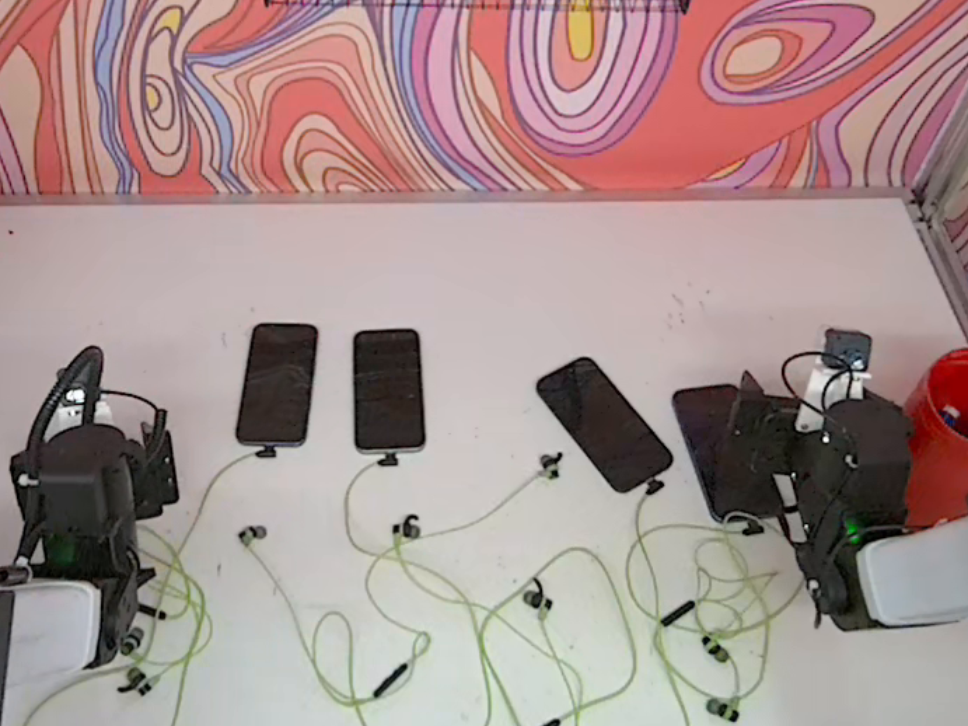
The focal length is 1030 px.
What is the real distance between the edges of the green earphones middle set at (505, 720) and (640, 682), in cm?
12.1
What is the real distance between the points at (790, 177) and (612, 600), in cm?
61.7
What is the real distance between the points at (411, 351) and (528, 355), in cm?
12.3
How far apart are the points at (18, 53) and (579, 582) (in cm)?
79.5
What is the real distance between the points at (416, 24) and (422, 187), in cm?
22.7
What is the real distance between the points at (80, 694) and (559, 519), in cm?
44.9
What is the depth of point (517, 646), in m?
0.89
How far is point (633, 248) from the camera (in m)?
1.20
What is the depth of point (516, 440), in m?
1.02
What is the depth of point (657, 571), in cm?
90.2
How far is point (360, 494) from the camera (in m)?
0.99
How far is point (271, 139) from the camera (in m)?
1.21
